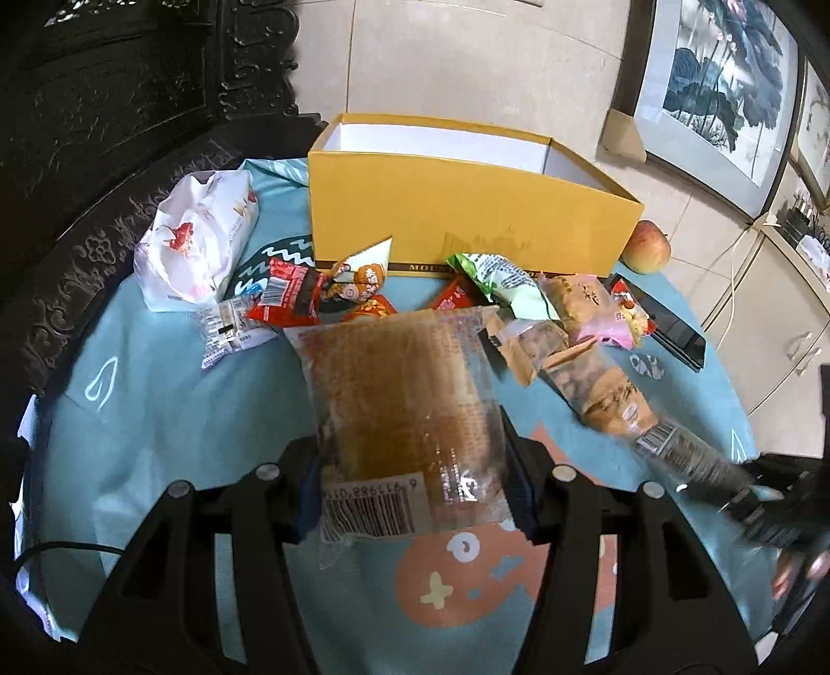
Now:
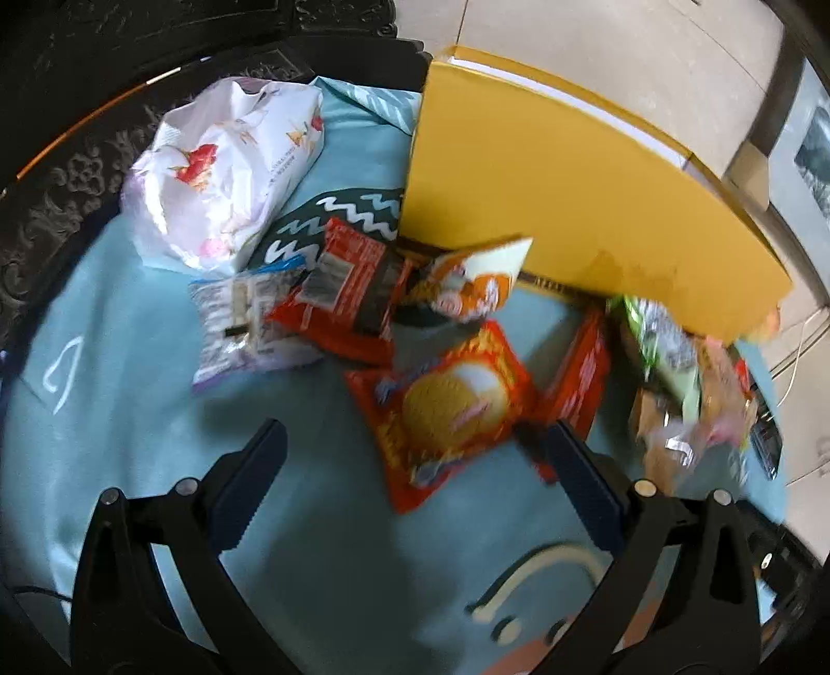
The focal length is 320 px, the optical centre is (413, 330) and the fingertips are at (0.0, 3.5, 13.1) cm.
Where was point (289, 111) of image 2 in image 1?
[231, 192]
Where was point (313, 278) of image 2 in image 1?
[266, 292]
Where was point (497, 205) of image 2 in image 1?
[366, 226]
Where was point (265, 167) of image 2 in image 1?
[224, 233]
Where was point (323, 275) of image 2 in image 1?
[272, 289]
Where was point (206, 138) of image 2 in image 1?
[184, 219]
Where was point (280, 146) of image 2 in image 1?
[230, 218]
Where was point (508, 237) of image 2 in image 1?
[380, 243]
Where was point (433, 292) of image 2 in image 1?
[340, 287]
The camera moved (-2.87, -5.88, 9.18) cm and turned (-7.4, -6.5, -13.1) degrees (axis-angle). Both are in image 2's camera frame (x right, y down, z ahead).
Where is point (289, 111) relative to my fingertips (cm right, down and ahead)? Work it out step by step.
In image 1: (231, 192)
Lens distortion: too large to triangulate
Depth ~ 18.6 cm
Right of the camera ~ -9.4 cm
Down from the camera ~ -16.5 cm
From the fingertips = (right, down, depth) - fingertips = (-9.4, -16.5, 18.6) - (0.0, 3.5, 13.1) = (-9.4, -20.0, 5.5) cm
Between the fingers? no
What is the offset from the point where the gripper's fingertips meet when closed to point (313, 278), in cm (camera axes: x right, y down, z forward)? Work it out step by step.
In image 1: (266, 292)
Lens distortion: too large to triangulate
Depth ~ 14.7 cm
Right of the camera ~ -4.8 cm
Down from the camera ~ -2.5 cm
From the fingertips = (right, down, depth) - fingertips = (-4.8, -2.5, 14.7) - (0.0, 3.5, 13.1) = (-4.8, -6.0, 1.6) cm
Between the fingers? no
